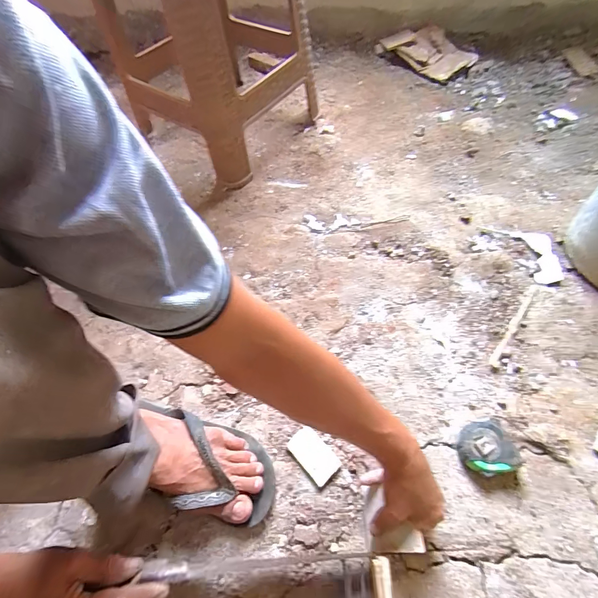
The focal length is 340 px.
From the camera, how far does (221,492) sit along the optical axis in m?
0.447

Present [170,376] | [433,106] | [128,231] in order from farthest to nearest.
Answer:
[433,106] → [170,376] → [128,231]

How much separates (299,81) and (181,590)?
3.174 feet

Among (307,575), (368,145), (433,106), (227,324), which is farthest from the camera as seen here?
(433,106)

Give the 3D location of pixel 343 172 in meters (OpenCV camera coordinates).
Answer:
(0.107, -0.305, 0.831)

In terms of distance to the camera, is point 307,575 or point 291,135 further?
point 291,135

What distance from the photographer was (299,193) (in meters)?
0.793

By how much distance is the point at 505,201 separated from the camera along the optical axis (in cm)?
77.6

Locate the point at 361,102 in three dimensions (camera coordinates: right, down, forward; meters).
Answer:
(0.182, -0.568, 0.993)

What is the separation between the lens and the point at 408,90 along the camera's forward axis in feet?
3.421

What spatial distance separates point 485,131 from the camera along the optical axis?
0.927 metres

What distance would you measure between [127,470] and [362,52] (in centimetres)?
134.9

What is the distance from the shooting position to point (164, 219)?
0.200 metres

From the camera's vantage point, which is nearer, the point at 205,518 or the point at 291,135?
the point at 205,518

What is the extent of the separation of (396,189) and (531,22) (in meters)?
0.936

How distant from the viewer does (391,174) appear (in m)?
0.833

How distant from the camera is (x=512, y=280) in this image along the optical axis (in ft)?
2.169

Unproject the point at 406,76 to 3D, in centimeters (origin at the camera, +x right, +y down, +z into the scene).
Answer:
(33.8, -69.8, 107.8)

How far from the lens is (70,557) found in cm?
34.8

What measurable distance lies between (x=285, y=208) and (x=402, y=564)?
0.649 meters

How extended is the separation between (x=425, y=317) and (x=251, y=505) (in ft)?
1.372

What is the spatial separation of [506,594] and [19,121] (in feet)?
2.045

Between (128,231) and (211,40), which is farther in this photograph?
(211,40)
